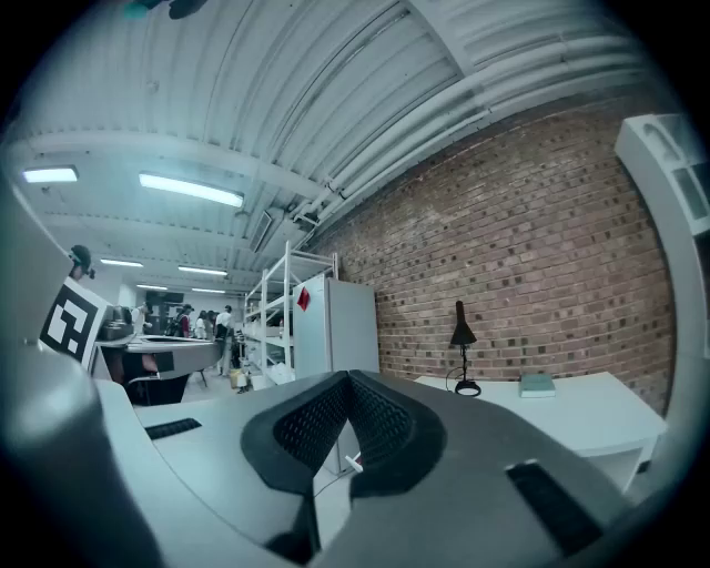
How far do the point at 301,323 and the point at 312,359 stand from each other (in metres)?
0.299

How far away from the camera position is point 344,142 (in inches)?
53.85

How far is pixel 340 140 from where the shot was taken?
51.44 inches

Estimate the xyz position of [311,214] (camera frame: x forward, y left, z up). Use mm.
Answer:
(2008, 529, 920)

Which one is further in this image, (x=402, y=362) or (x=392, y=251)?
(x=392, y=251)

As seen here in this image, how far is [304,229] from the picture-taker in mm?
2236

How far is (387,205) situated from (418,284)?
2.720 feet

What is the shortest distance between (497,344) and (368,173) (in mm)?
1643

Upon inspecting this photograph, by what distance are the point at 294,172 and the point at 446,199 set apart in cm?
161.7

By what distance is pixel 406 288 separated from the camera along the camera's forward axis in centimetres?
130.7

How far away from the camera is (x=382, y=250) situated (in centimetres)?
152.3

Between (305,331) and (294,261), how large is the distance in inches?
30.96

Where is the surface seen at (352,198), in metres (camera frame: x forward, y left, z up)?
(1.633, 0.007, 0.928)

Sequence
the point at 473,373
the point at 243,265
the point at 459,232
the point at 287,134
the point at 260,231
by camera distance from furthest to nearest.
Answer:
the point at 243,265, the point at 260,231, the point at 287,134, the point at 459,232, the point at 473,373

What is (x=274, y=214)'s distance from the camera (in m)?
2.010

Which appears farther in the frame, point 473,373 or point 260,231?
point 260,231

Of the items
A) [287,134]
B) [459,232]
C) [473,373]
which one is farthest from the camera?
[287,134]

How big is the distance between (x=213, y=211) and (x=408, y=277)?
2.789 meters

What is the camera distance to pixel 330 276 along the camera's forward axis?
6.631ft

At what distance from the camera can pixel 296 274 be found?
81.34 inches

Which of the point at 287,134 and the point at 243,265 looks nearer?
the point at 287,134

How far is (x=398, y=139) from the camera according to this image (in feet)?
3.758

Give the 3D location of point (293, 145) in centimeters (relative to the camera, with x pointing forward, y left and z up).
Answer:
(133.4, 59.0, 140.5)
